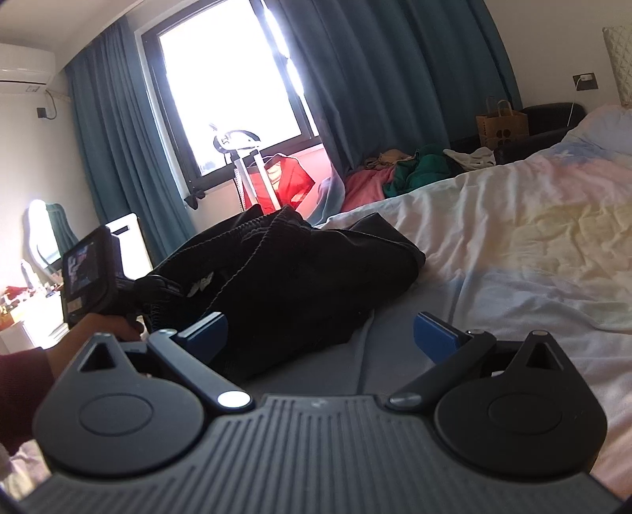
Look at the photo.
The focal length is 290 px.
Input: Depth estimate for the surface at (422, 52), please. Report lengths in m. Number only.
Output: 1.384
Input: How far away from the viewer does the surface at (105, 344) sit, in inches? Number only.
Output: 2.6
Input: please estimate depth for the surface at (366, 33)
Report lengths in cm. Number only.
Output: 135.8
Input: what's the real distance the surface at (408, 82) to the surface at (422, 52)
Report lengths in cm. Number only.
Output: 22.5
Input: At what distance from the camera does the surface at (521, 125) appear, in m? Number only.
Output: 1.243
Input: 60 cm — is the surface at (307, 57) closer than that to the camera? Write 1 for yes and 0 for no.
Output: 0
